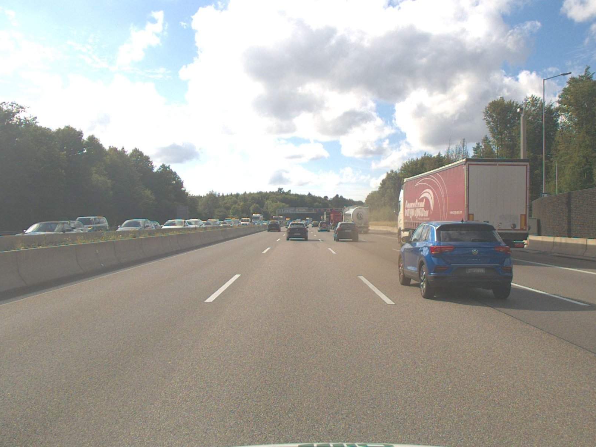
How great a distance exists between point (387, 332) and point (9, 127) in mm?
75575

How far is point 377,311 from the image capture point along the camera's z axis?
10415 millimetres

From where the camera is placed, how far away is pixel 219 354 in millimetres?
6962

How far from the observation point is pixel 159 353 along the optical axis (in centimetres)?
704

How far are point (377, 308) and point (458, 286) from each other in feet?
4.83

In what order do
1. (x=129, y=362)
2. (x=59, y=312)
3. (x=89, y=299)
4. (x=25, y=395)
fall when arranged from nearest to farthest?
(x=25, y=395)
(x=129, y=362)
(x=59, y=312)
(x=89, y=299)

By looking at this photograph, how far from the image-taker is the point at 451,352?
23.4ft

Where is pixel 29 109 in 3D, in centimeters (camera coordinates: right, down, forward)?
(-3496, -1417, 7914)

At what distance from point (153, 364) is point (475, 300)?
7300 millimetres

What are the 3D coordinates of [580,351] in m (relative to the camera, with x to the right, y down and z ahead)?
(3.38, 1.46, 7.11)

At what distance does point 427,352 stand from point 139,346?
11.3ft

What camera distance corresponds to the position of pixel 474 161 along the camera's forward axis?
22.7 metres

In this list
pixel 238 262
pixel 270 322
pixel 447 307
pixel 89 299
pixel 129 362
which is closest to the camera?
pixel 129 362

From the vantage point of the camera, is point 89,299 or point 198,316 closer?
point 198,316

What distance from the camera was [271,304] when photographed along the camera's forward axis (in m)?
11.2

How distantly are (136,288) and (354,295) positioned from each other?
4.86m

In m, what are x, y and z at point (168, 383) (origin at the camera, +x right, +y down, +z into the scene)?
(-1.21, 1.43, 5.68)

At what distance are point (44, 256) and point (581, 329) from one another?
11.9 meters

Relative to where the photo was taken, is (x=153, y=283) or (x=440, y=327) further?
(x=153, y=283)

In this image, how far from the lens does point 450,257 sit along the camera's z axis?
10.7 metres

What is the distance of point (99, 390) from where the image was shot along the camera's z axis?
5483mm

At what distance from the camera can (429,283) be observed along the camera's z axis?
1210 cm

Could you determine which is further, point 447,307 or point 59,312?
point 447,307
